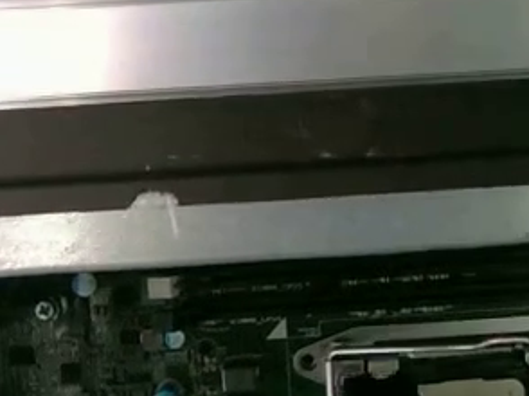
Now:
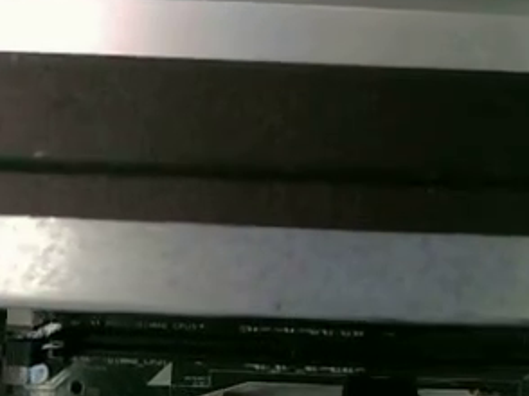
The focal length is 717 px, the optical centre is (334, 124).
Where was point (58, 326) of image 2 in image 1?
[185, 297]
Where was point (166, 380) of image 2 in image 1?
[282, 333]
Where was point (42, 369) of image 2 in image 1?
[179, 335]
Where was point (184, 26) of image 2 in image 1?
[253, 22]
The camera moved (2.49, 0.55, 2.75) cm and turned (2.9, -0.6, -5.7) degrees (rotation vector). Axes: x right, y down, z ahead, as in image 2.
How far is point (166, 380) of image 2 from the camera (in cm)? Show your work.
In image 1: (282, 333)
Lens distortion: small
With the camera's turn undone = (282, 333) rotated by (-2.9, 0.6, 5.7) degrees = (266, 367)
Parallax in x = 266 - 166 = 100 px
Pixels from centre = 266 - 334 = -68 px
Depth = (focal length * move right - pixels from centre * move ahead) / parallax = (717 * 2.49 - (-68) * 2.75) / 100 = (1785.33 - (-187)) / 100 = 1972.33 / 100 = 19.7 cm
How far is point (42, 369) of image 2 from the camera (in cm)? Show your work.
In image 1: (179, 335)
Lens distortion: small
With the camera's turn undone = (179, 335) rotated by (-2.9, 0.6, 5.7) degrees = (162, 358)
Parallax in x = 162 - 42 = 120 px
Pixels from centre = 162 - 334 = -172 px
Depth = (focal length * move right - pixels from centre * move ahead) / parallax = (717 * 2.49 - (-172) * 2.75) / 120 = (1785.33 - (-473)) / 120 = 2258.33 / 120 = 18.8 cm
